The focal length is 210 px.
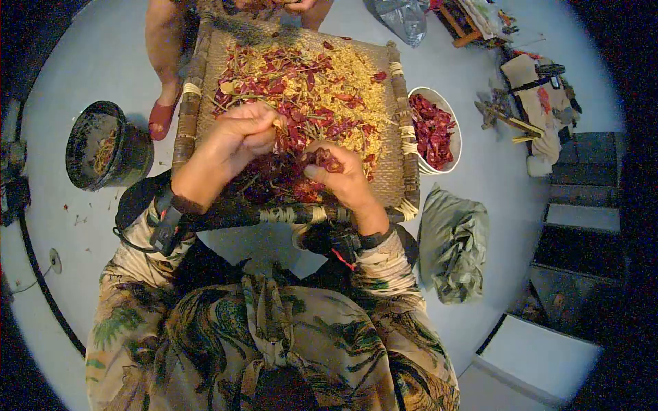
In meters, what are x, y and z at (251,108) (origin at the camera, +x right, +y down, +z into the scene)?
(-0.083, -0.123, 0.245)

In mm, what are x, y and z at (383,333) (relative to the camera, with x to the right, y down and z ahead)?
(88, 168, 225)

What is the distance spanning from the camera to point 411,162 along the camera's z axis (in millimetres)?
504

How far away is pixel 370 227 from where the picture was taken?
31.7cm

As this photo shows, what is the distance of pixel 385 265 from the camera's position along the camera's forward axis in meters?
0.327

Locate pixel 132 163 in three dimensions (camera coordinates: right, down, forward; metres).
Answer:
(-0.671, -0.149, 0.548)

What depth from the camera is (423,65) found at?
3.577 feet

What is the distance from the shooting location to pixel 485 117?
1.197 m

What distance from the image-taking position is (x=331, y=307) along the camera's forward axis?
248 mm

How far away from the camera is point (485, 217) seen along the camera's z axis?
817mm

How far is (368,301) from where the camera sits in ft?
1.075

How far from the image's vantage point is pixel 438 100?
611 mm
